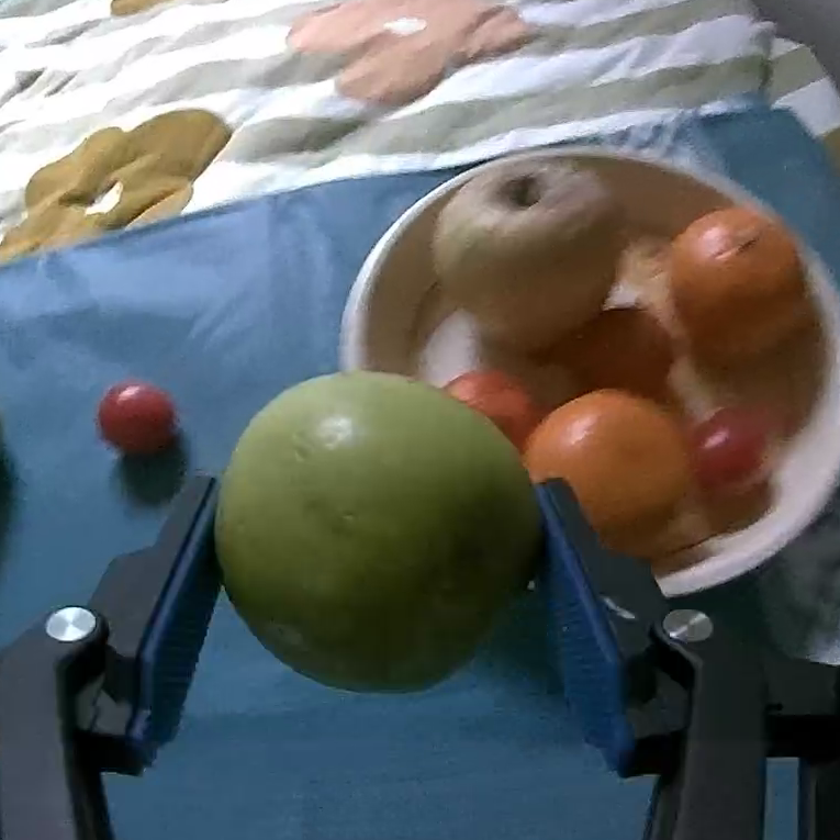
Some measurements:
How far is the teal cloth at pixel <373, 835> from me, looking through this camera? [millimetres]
Looks like 172 mm.
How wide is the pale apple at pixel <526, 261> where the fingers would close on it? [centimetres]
I'd say 7.3 cm.
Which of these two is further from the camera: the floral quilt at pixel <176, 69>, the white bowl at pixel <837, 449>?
It's the floral quilt.
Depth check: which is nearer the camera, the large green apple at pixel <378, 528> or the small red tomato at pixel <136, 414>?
The large green apple is in front.
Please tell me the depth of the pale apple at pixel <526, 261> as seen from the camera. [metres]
0.227 m or so.
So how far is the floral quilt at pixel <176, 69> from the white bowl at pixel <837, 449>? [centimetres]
~80.5 cm
